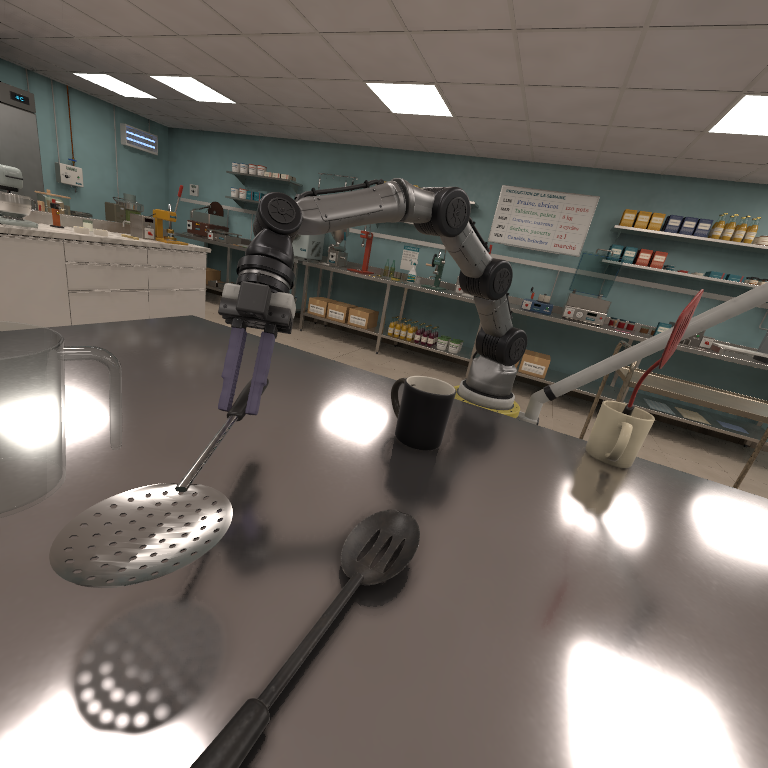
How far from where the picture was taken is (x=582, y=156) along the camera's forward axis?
138.75 inches

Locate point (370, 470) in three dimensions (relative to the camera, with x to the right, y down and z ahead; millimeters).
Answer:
(-18, 114, 491)

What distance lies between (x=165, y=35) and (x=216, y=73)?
0.570 m

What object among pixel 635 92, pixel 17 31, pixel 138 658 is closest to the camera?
pixel 138 658

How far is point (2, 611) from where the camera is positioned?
0.250m

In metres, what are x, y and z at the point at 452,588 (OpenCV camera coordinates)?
(0.062, 0.185, 0.336)

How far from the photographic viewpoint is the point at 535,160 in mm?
3910

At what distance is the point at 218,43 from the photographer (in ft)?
8.847

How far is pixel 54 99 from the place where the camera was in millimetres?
4499

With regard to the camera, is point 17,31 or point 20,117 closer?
point 17,31

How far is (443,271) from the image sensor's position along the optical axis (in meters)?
4.618

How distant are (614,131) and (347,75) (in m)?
2.086

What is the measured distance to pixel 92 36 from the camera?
3.002 metres

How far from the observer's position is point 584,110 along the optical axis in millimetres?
2620

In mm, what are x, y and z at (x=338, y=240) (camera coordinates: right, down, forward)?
(-577, -1820, 4710)

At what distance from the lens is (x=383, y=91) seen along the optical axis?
2940mm

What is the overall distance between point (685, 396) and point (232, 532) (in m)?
2.203

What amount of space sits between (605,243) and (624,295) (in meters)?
0.582

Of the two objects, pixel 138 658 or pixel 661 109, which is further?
pixel 661 109

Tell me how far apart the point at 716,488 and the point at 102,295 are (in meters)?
3.659

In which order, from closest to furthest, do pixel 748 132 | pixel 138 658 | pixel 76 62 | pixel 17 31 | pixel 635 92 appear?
1. pixel 138 658
2. pixel 635 92
3. pixel 748 132
4. pixel 17 31
5. pixel 76 62

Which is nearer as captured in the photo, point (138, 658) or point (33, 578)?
point (138, 658)

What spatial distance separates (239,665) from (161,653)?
5.1 centimetres
